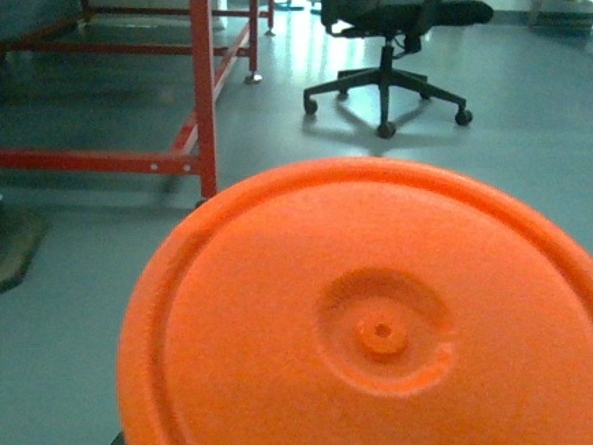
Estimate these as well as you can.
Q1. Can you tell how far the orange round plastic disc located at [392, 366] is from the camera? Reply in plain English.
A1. By my estimate, the orange round plastic disc located at [392, 366] is 6.5 centimetres from the camera.

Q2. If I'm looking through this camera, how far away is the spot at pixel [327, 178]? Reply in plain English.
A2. The camera is separated from the spot at pixel [327, 178] by 7.0 centimetres.

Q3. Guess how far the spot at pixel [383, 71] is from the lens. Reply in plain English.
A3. The camera sees the spot at pixel [383, 71] at a depth of 216.6 centimetres.

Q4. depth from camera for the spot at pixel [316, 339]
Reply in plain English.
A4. In this image, the depth of the spot at pixel [316, 339] is roughly 6.6 centimetres.

